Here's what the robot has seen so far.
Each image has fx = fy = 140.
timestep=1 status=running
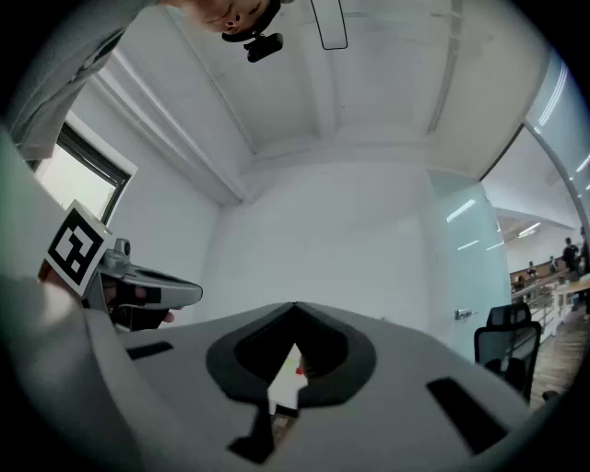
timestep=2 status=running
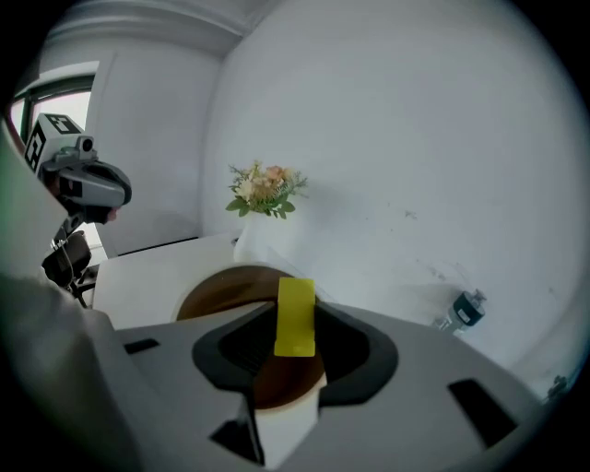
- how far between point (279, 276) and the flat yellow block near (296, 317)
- 3.8 inches
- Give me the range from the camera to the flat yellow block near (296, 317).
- 4.3 inches
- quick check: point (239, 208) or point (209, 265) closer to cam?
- point (239, 208)
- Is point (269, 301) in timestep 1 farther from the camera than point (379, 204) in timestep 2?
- yes
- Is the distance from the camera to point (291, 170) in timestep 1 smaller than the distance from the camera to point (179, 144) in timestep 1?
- no
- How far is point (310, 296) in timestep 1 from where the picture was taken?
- 40.0 inches
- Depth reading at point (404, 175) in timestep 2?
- 9.0 inches
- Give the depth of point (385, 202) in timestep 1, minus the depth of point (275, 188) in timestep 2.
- 32.0 inches
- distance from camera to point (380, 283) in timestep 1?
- 35.6 inches
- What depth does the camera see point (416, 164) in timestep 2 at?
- 8.2 inches
